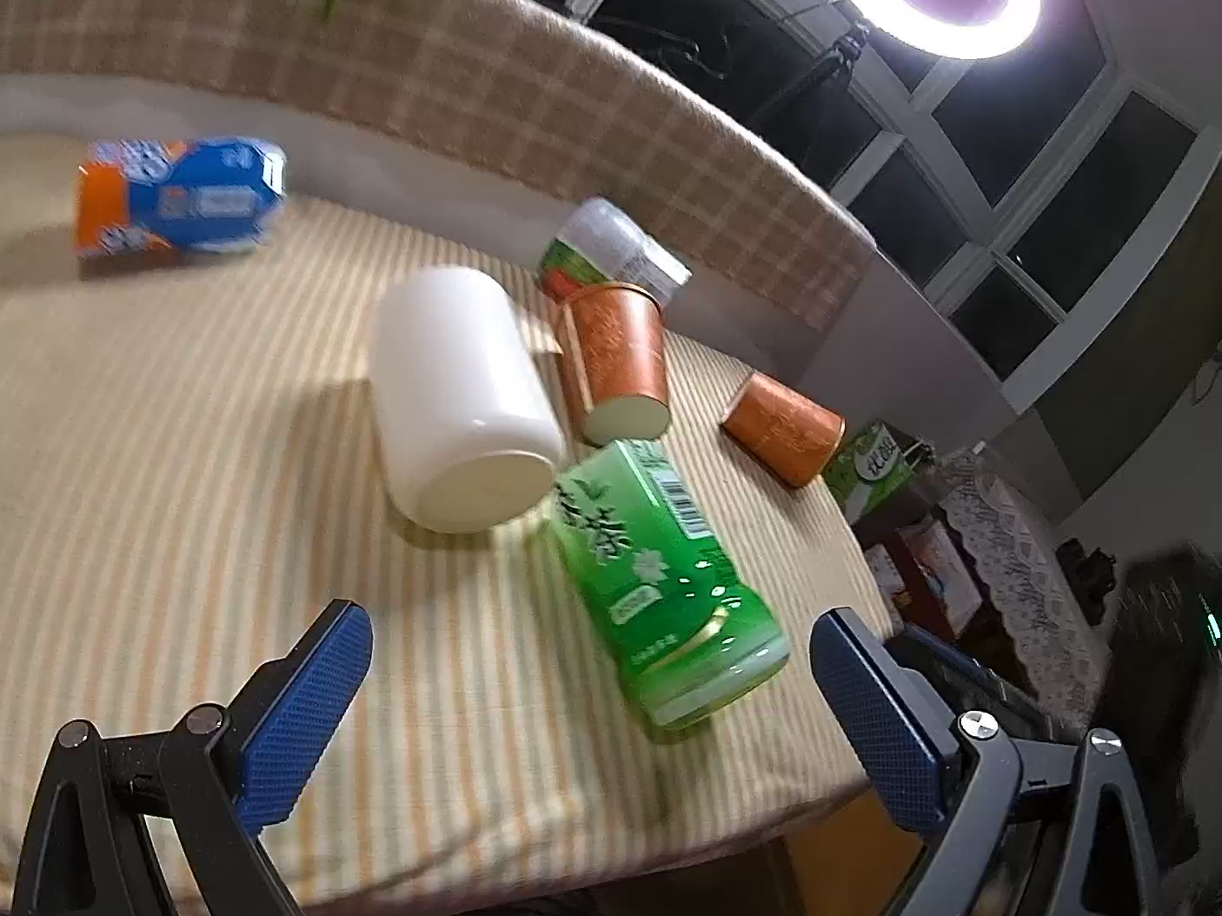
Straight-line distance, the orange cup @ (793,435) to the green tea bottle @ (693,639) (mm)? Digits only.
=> 248
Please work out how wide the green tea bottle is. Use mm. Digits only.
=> 63
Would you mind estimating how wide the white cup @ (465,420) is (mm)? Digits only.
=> 66
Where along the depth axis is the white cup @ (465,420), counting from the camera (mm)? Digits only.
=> 181
